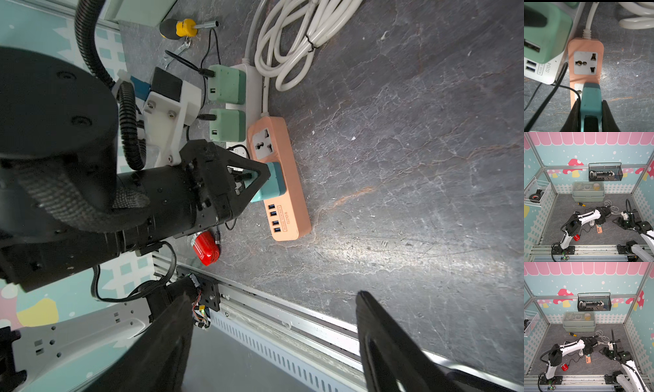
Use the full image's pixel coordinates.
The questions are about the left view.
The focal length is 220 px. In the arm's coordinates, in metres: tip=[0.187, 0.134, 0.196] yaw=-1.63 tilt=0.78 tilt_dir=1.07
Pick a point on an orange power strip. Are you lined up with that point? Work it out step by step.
Orange power strip: pixel (288, 204)
Spot straight below the gripper: (391, 219)
Offset right in the image: about -0.115 m
Offset up in the image: about 0.003 m
Image right, in the arm's axes = (cos(yaw), sin(yaw)) = (cos(-1.63), sin(-1.63)) = (-0.059, -0.998)
Image up, in the arm's axes = (-sin(yaw), cos(yaw)) = (0.998, -0.059)
Move = offset right * image right + offset up * image up = -0.115 * (-0.059, -0.998) + 0.003 * (0.998, -0.059) = (0.010, 0.115) m
New position = tip + move = (0.187, 0.134) + (0.010, 0.115) = (0.197, 0.249) m
Length of the move = sqrt(0.010^2 + 0.115^2) = 0.115 m
Lined up (within 0.02 m)? 0.115 >= 0.02, so no
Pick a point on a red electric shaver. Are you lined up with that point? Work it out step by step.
Red electric shaver: pixel (206, 250)
Spot straight below the gripper: (391, 219)
Offset right in the image: about -0.333 m
Offset up in the image: about -0.125 m
Image right, in the arm's axes = (cos(yaw), sin(yaw)) = (cos(-1.63), sin(-1.63)) = (-0.059, -0.998)
Image up, in the arm's axes = (-sin(yaw), cos(yaw)) = (0.998, -0.059)
Move = offset right * image right + offset up * image up = -0.333 * (-0.059, -0.998) + (-0.125) * (0.998, -0.059) = (-0.105, 0.340) m
New position = tip + move = (0.187, 0.134) + (-0.105, 0.340) = (0.082, 0.474) m
Length of the move = sqrt((-0.105)^2 + 0.340^2) = 0.356 m
Lined up (within 0.02 m)? 0.356 >= 0.02, so no
